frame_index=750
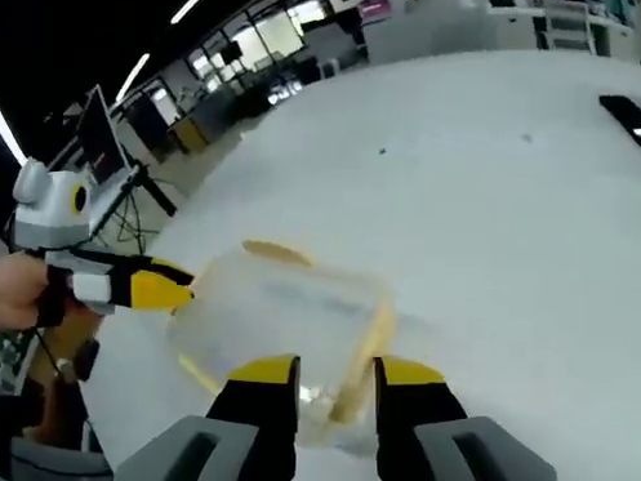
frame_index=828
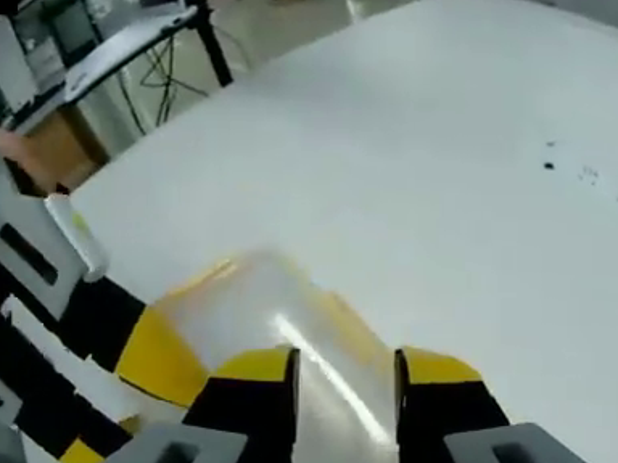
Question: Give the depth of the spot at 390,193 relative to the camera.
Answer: 28.7 cm

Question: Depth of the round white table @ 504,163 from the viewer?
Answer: 27.1 cm

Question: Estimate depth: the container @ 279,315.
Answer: 24.1 cm

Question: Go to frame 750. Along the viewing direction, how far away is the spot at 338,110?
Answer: 58.5 cm

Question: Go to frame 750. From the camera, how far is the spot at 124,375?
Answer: 29.8 cm

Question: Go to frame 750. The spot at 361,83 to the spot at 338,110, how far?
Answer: 20.2 cm

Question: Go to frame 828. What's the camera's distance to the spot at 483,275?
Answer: 21.4 cm

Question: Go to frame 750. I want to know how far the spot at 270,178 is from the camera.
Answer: 47.7 cm

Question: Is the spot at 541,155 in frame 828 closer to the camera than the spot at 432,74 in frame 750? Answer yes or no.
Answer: yes

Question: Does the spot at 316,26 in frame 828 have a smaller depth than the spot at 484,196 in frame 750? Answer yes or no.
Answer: no

